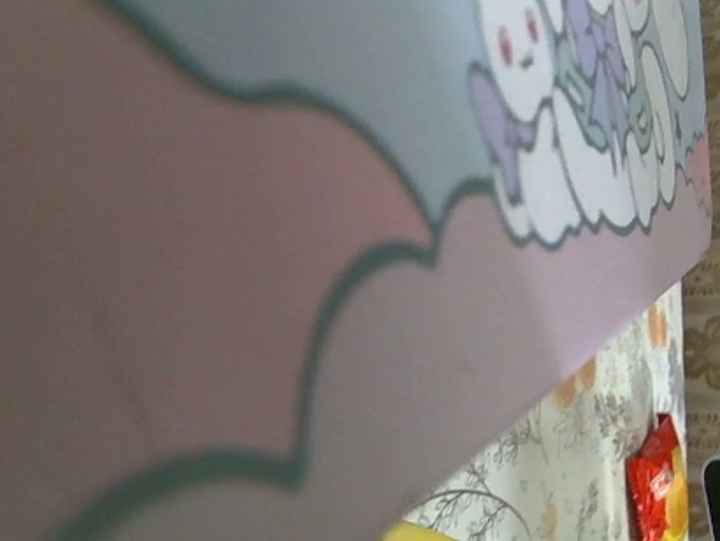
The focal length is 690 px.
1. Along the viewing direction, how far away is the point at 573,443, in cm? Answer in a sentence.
The depth of the point at 573,443 is 30.2 cm.
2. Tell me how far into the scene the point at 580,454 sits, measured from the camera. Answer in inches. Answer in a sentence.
The camera sees the point at 580,454 at a depth of 12.2 in.
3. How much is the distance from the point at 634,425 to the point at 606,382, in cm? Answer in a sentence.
The real-world distance between the point at 634,425 and the point at 606,382 is approximately 7.1 cm.
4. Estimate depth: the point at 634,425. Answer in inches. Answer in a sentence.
The z-distance from the camera to the point at 634,425 is 16.1 in.
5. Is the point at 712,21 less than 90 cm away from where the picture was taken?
yes
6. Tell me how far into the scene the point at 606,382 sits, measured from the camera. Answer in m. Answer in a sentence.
In this image, the depth of the point at 606,382 is roughly 0.358 m.
